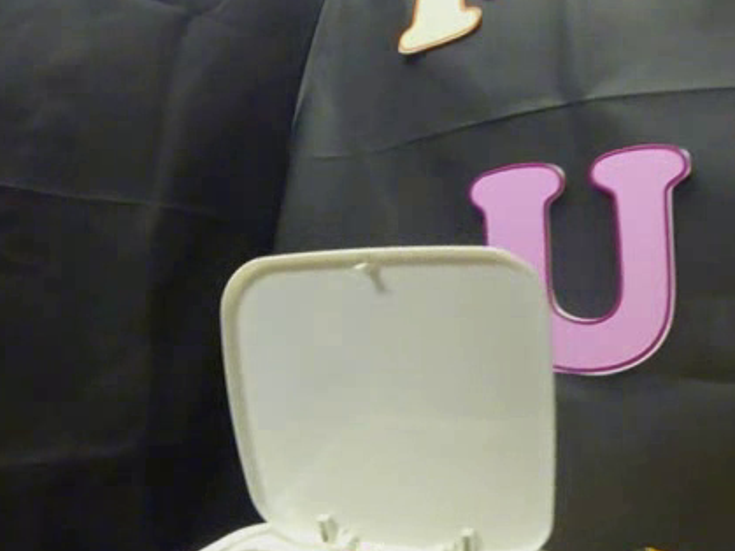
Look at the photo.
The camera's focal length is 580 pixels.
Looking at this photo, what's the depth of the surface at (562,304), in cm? 70.8 centimetres
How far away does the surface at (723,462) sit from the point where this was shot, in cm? 54.2 centimetres
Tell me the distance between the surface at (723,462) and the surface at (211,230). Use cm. 90.2 centimetres
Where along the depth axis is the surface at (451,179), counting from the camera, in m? 0.867 metres
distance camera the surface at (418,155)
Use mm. 921 millimetres
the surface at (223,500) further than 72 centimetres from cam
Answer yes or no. yes
